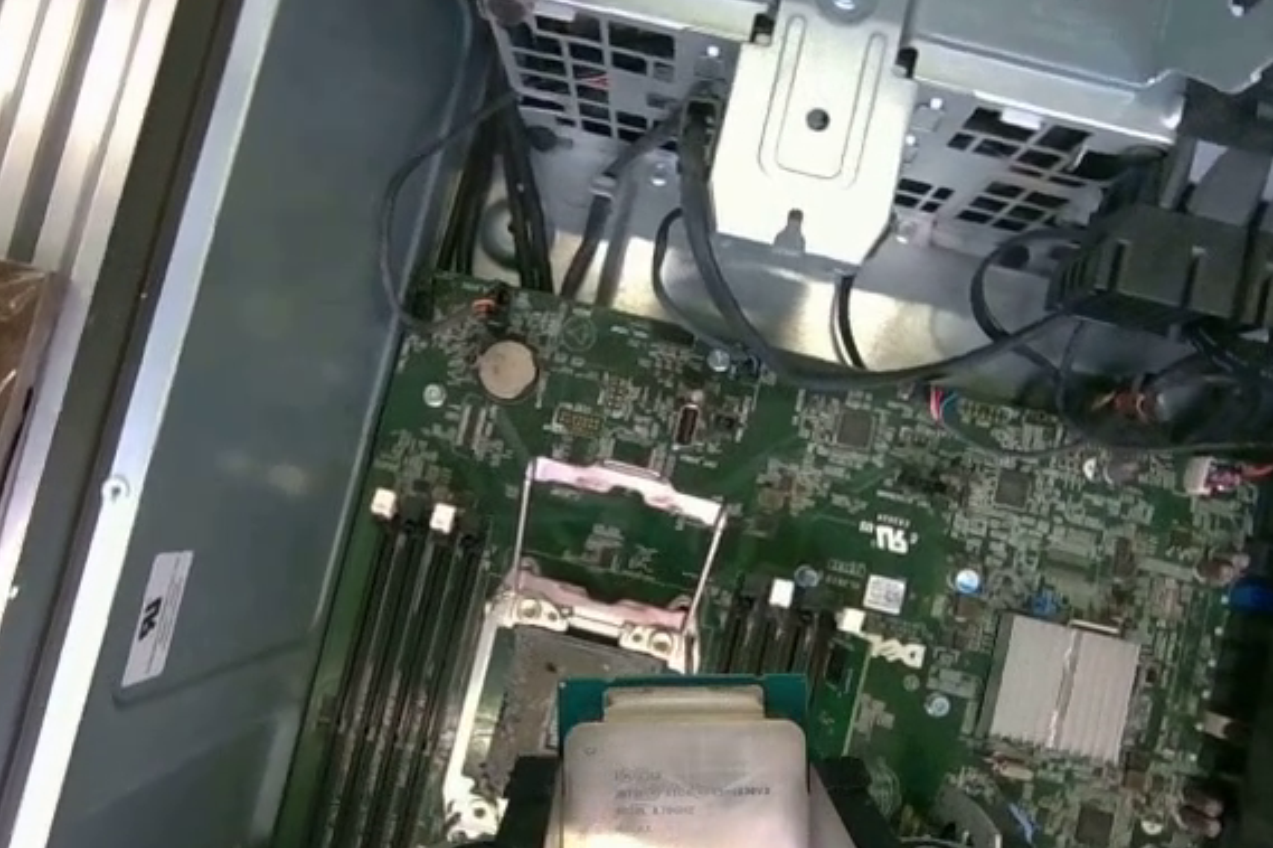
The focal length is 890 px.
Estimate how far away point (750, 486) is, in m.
0.31
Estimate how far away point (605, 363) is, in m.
0.31
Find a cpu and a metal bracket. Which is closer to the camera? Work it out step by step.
Cpu: at (679, 831), depth ≈ 15.3 cm
Metal bracket: at (835, 106), depth ≈ 23.4 cm
Compare the depths: 15.3 < 23.4
Closer: cpu
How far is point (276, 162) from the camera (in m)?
0.19
